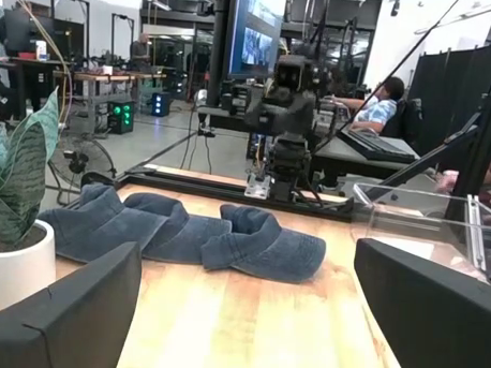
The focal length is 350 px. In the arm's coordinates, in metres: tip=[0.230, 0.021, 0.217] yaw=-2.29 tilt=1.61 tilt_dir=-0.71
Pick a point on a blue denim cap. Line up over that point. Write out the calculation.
Blue denim cap: pixel (97, 226)
Going straight down, the gripper lands: below the image
Offset right in the image ≈ -0.162 m
Offset up in the image ≈ 0.369 m
Image right, in the arm's axes = (cos(yaw), sin(yaw)) = (cos(-2.29), sin(-2.29)) = (-0.659, -0.752)
Image up, in the arm's axes = (-sin(yaw), cos(yaw)) = (0.752, -0.659)
Move = offset right × image right + offset up × image up = -0.162 × (-0.659, -0.752) + 0.369 × (0.752, -0.659) = (0.384, -0.121) m
Goal = tip + move = (0.230, 0.021) + (0.384, -0.121) = (0.614, -0.100) m
Length of the move = √(0.384² + (-0.121)²) = 0.403 m
Lined up before the move (within 0.02 m)? 0.403 ≥ 0.02, so no
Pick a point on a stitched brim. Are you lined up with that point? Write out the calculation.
Stitched brim: pixel (289, 262)
Going straight down, the gripper lands: below the image
Offset right in the image ≈ 0.125 m
Offset up in the image ≈ 0.357 m
Image right, in the arm's axes = (cos(yaw), sin(yaw)) = (cos(-2.29), sin(-2.29)) = (-0.659, -0.752)
Image up, in the arm's axes = (-sin(yaw), cos(yaw)) = (0.752, -0.659)
Move = offset right × image right + offset up × image up = 0.125 × (-0.659, -0.752) + 0.357 × (0.752, -0.659) = (0.186, -0.329) m
Goal = tip + move = (0.230, 0.021) + (0.186, -0.329) = (0.416, -0.308) m
Length of the move = √(0.186² + (-0.329)²) = 0.378 m
Lined up (within 0.02 m)? 0.378 ≥ 0.02, so no
